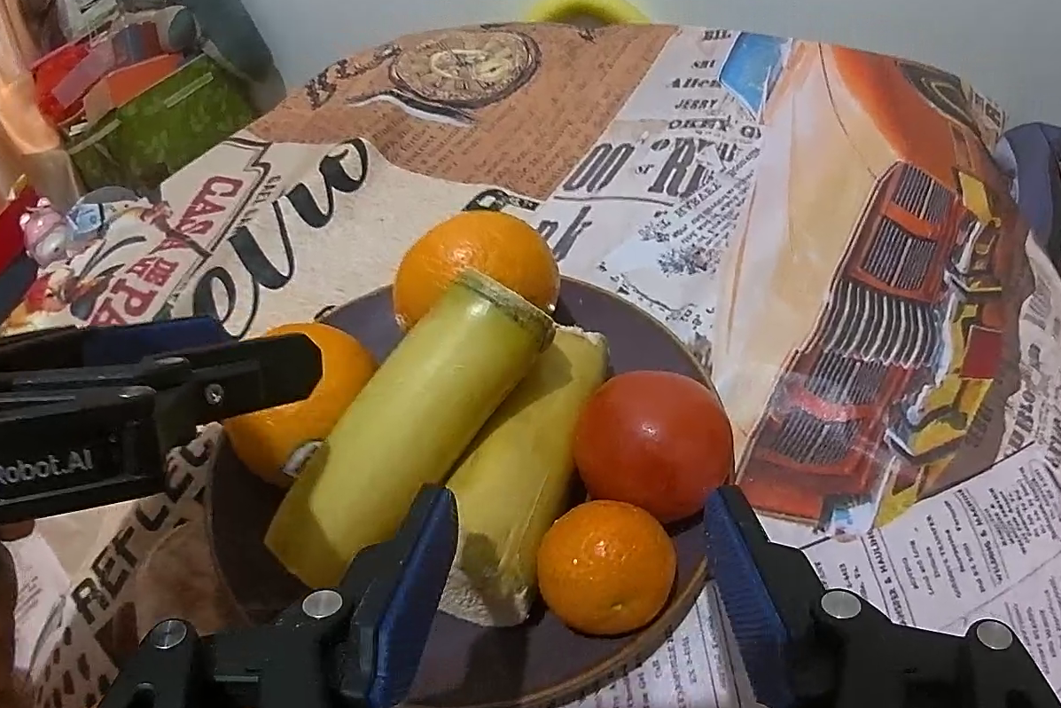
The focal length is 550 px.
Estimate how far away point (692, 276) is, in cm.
25.4
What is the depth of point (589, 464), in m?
0.16
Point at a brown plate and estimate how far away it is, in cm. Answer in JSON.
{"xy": [536, 664], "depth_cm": 13.8}
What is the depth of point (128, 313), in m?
0.27
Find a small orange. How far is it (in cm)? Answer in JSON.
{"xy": [604, 560], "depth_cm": 13.3}
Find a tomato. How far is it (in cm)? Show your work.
Position in the image: (654, 436)
Opposite edges: (580, 417), (731, 468)
Size in pixels = √((731 − 580)² + (468 − 417)²) = 159 px
Real size ≈ 4.9 cm
Depth = focal length × real size ÷ size in pixels = 550 × 4.9 ÷ 159 = 16.9 cm
